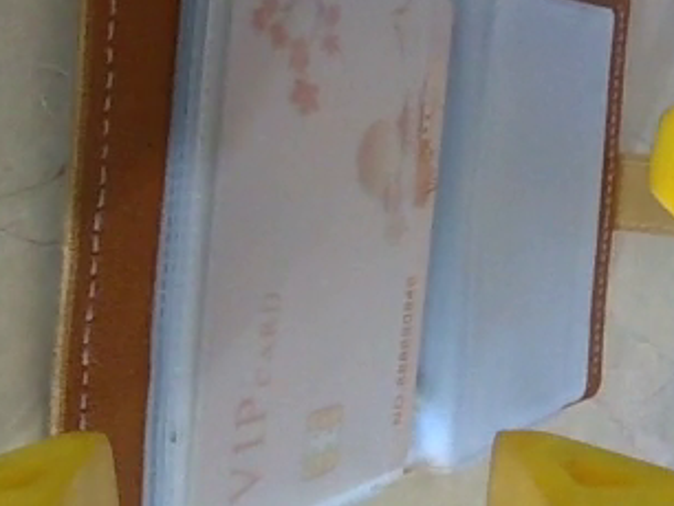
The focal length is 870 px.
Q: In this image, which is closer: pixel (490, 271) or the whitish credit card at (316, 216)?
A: the whitish credit card at (316, 216)
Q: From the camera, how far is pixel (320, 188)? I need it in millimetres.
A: 131 millimetres
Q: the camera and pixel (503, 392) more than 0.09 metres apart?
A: yep
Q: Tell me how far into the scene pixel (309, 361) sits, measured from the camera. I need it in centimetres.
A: 13.7 centimetres
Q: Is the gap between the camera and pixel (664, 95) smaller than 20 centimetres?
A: nope
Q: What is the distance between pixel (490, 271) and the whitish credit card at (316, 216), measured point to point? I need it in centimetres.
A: 5.6 centimetres
